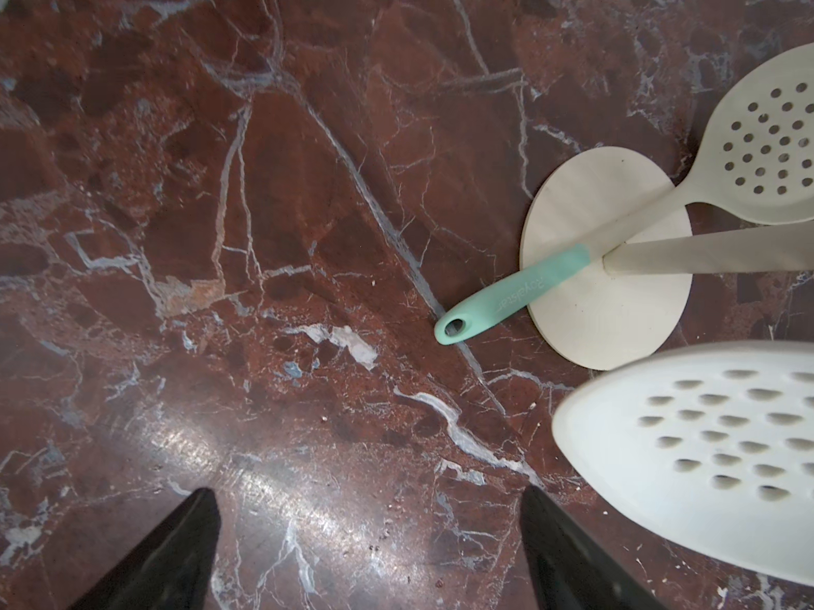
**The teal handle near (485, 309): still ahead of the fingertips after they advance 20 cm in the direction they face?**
No

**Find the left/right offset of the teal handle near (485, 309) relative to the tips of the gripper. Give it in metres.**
Right by 0.066 m

